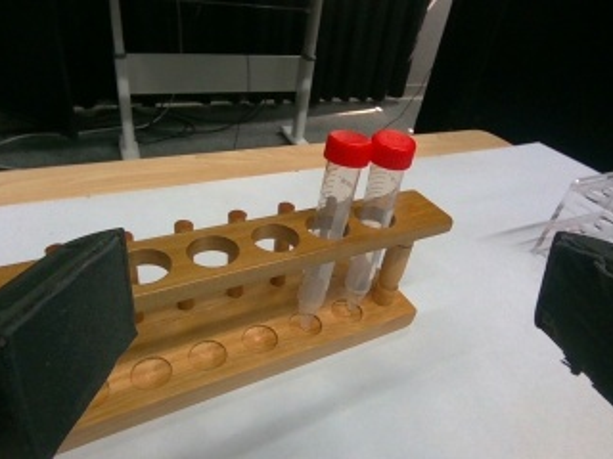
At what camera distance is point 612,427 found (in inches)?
9.47

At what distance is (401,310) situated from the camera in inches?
10.67

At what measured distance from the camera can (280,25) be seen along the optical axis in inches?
80.08

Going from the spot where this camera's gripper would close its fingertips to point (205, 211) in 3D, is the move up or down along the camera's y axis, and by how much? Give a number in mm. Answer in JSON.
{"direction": "up", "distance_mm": 23}

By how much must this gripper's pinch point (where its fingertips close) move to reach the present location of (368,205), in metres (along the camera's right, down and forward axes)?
(0.025, -0.020, 0.098)

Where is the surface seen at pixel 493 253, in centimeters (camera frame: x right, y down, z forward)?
(16.3, 2.1, 36.8)

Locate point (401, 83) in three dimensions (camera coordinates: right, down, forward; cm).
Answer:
(58.9, -91.3, 260.5)

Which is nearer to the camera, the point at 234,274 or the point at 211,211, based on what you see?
the point at 234,274

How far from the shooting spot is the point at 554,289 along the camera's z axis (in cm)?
8.1

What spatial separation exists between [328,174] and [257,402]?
4.93 inches

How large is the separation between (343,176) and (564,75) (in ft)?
3.93

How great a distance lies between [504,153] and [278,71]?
1379 millimetres

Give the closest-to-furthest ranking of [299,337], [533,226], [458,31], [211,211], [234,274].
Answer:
[234,274]
[299,337]
[211,211]
[533,226]
[458,31]

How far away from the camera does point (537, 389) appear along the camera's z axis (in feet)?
0.83

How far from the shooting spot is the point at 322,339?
242 millimetres

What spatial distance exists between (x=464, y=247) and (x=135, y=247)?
0.940 ft

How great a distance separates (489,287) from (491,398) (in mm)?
105

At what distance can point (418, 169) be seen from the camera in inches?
19.09

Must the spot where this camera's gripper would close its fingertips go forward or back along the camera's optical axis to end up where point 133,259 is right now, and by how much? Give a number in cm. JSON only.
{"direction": "forward", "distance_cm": 6.2}

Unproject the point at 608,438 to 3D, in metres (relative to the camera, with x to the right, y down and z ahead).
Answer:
(0.167, 0.117, 0.234)

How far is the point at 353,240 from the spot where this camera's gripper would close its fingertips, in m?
0.09

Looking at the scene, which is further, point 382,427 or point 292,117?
point 292,117

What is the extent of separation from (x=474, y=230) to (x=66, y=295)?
1.255 feet

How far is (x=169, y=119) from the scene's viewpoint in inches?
77.91

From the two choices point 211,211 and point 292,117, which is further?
point 292,117

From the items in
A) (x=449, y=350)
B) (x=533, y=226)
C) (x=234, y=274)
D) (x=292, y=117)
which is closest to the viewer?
(x=234, y=274)

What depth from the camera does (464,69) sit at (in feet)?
4.59
